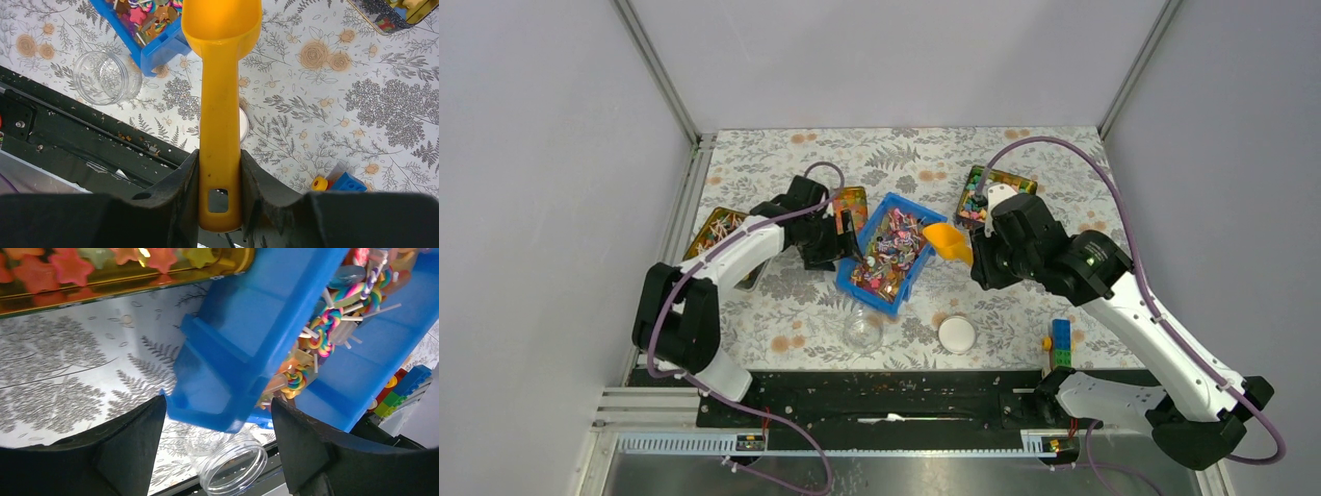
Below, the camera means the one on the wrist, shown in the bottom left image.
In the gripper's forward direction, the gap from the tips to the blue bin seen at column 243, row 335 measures 2.0 centimeters.
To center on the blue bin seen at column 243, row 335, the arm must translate right.
